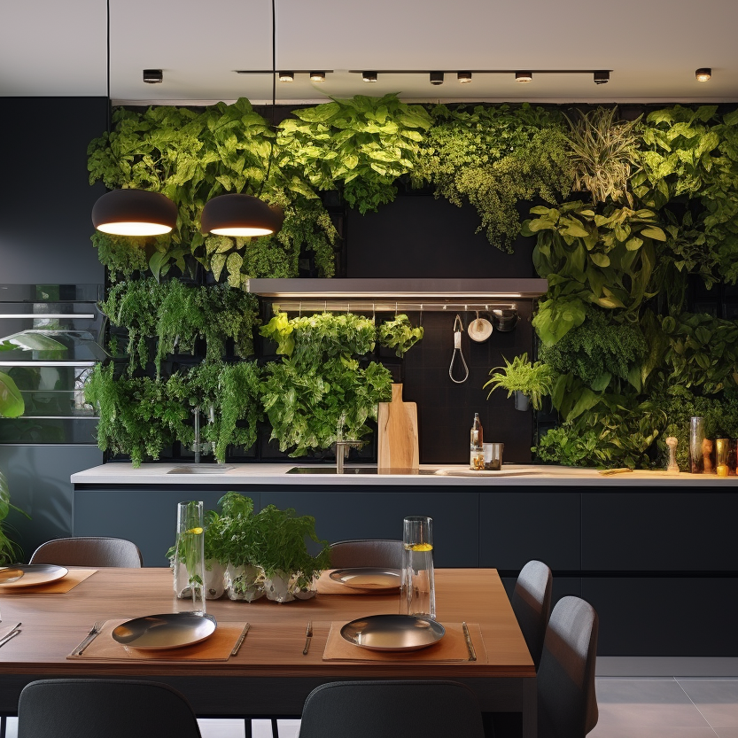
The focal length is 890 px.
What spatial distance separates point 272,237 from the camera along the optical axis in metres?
4.96

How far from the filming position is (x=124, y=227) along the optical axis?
131 inches

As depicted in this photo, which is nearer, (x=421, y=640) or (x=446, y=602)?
(x=421, y=640)

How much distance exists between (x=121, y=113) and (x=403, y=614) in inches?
146

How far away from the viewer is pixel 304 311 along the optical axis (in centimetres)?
517

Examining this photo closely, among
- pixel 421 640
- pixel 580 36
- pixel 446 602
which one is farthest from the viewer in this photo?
pixel 580 36

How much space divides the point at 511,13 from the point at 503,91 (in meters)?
1.03

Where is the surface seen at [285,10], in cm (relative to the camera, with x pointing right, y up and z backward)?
(-36, 156, -390)

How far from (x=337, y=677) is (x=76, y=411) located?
341 cm

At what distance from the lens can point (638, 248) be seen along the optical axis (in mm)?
4922

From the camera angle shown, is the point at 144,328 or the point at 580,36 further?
the point at 144,328

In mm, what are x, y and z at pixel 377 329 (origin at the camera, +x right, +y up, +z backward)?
(50, 231, -5197)

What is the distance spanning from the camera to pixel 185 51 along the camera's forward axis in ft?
14.4

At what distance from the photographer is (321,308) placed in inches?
204

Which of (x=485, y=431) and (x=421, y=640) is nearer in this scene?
(x=421, y=640)

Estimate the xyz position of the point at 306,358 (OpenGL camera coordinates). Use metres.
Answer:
(-0.35, 0.06, -5.03)

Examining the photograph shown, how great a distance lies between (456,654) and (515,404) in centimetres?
315

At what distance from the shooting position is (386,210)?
17.1ft

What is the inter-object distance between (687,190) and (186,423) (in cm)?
309

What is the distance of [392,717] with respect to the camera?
6.12 ft

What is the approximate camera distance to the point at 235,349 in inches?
203

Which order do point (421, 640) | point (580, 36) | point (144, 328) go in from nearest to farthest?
1. point (421, 640)
2. point (580, 36)
3. point (144, 328)

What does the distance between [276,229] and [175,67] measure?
1.77 meters
